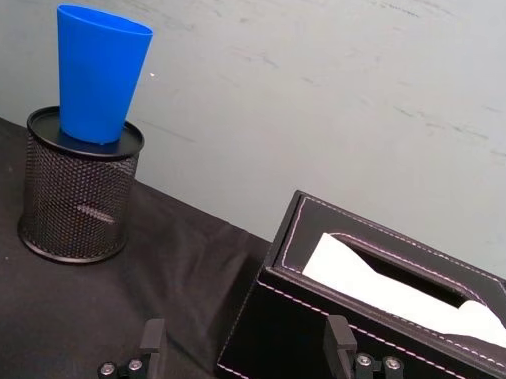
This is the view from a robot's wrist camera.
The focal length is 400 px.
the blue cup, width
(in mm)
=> ~50 mm
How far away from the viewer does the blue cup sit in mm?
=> ~240 mm
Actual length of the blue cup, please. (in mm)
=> ~94 mm
